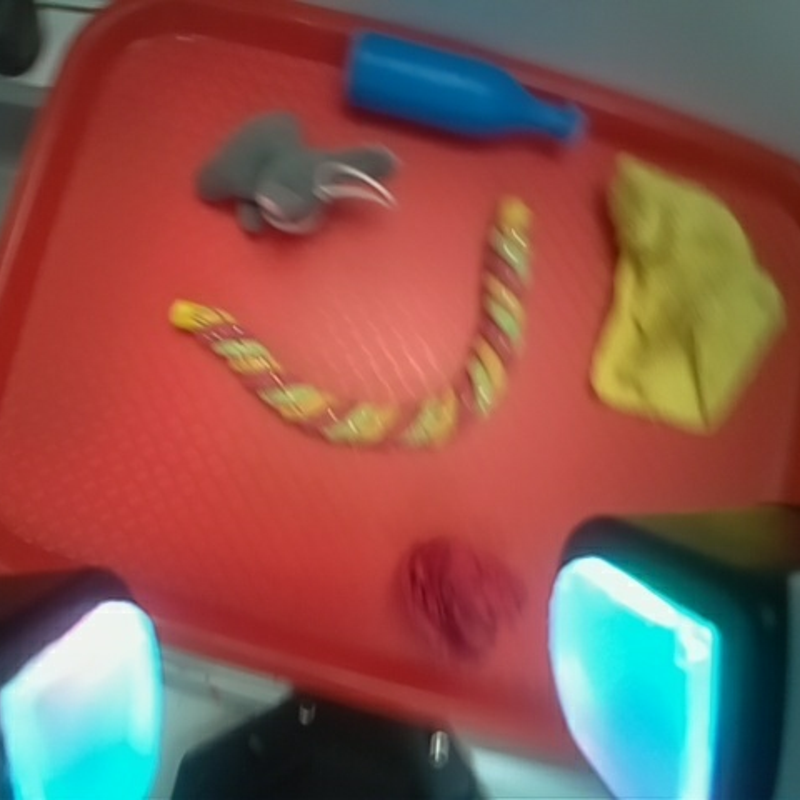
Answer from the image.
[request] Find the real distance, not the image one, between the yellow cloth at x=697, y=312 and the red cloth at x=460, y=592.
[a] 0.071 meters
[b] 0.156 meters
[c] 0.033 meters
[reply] [b] 0.156 meters
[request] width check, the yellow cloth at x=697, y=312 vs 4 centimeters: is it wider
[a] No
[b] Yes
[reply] [b] Yes
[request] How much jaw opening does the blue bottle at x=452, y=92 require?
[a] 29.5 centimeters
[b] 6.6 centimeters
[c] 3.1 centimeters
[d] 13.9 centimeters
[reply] [c] 3.1 centimeters
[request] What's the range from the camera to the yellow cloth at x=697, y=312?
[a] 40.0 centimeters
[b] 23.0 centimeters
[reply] [b] 23.0 centimeters
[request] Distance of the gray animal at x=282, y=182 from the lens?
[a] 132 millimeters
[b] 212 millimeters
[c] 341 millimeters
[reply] [b] 212 millimeters
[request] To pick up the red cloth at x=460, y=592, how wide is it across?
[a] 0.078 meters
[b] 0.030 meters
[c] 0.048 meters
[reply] [c] 0.048 meters
